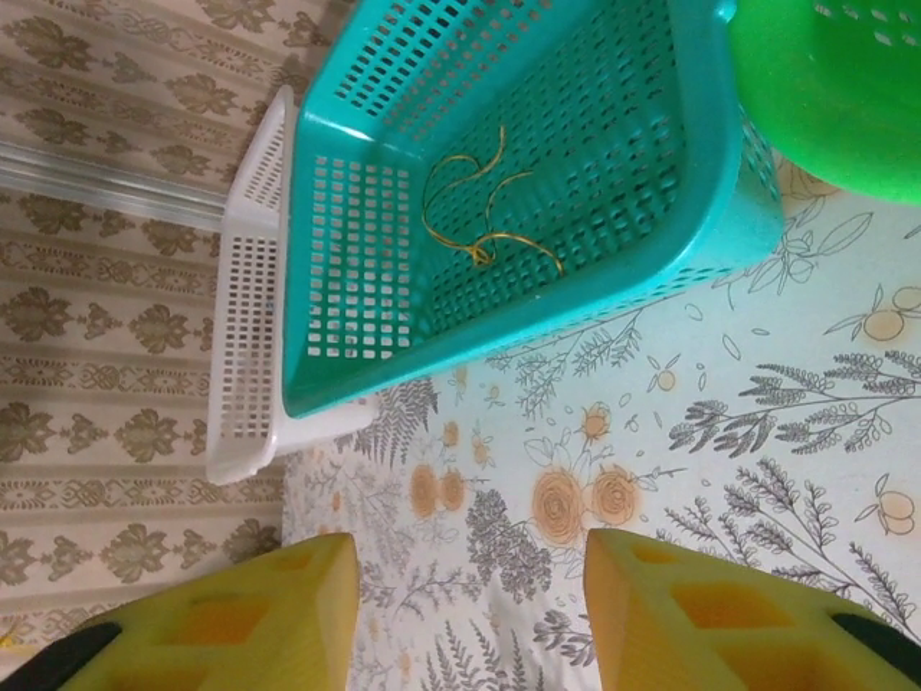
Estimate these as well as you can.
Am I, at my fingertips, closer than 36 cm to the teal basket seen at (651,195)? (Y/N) Y
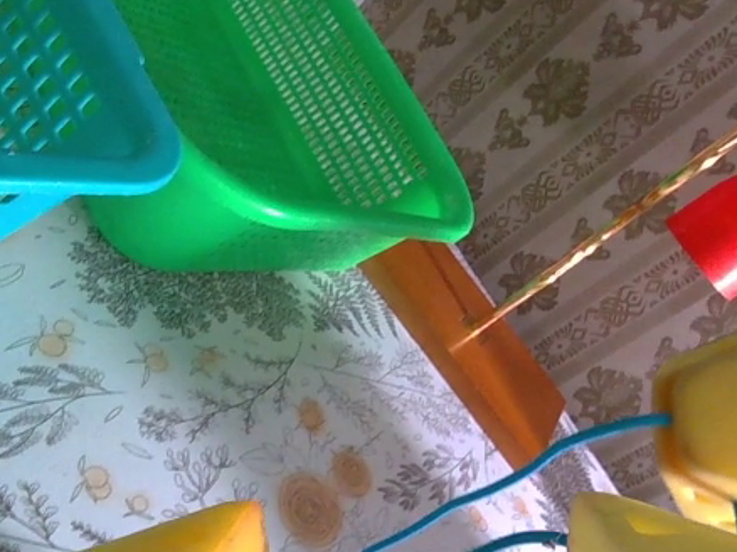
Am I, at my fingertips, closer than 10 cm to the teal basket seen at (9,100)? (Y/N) N
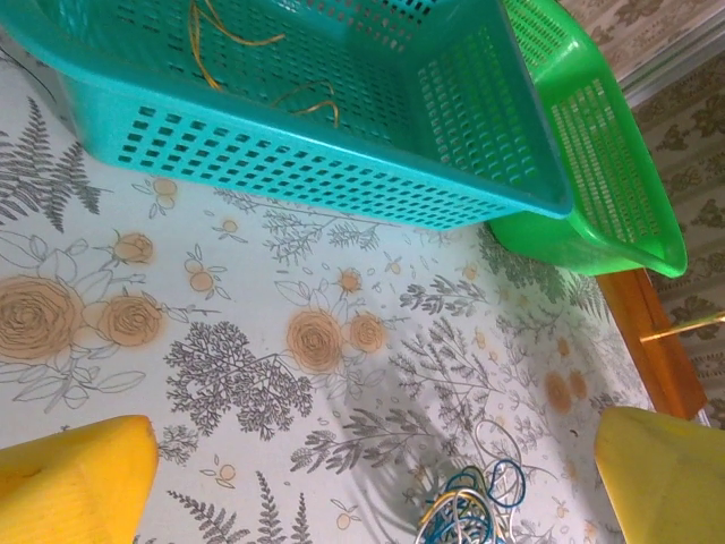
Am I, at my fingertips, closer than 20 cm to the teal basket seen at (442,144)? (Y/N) N
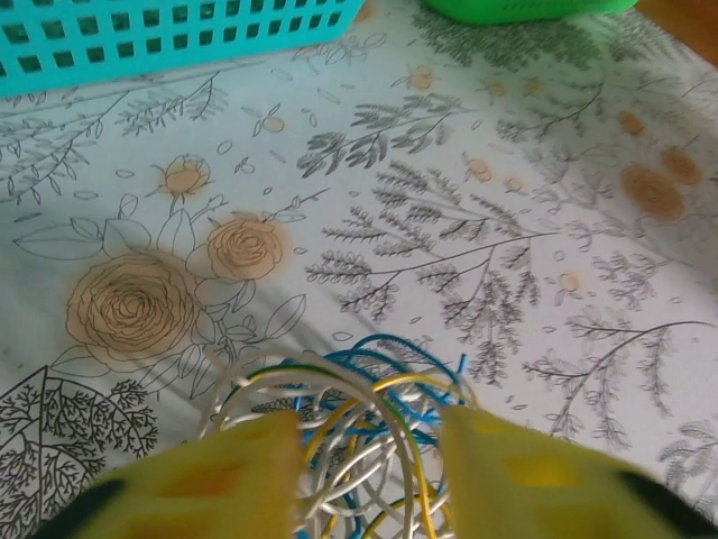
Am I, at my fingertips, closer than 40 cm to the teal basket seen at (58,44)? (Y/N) Y
